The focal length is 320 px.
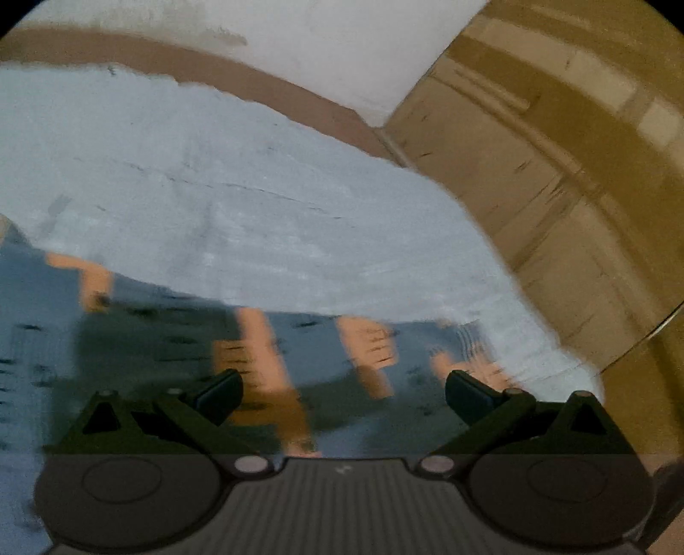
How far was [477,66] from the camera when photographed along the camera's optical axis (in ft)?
3.154

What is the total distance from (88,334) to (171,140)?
27.5cm

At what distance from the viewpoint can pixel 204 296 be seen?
0.202 metres

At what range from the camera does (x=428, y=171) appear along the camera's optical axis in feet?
3.751

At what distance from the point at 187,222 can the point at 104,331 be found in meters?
0.135

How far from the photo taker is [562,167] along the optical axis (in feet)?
2.301

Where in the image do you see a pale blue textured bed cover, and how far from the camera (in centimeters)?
(257, 205), 30.3 centimeters

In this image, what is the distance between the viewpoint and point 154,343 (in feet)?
0.481

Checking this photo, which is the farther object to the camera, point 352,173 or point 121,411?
point 352,173

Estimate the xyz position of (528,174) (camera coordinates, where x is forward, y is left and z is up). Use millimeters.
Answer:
(798, -553, 377)

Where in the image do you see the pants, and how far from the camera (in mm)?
[171, 363], 148 mm

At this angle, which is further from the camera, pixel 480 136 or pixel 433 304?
pixel 480 136

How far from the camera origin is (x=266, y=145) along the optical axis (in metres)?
0.390

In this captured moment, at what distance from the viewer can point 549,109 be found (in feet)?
2.369

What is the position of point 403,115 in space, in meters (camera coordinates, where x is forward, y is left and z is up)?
(1.303, -0.271, 0.869)

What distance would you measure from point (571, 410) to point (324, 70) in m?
1.485

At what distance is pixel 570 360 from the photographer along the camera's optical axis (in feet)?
1.707

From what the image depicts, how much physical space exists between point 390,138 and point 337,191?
110.0 cm

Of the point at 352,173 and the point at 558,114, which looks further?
the point at 558,114
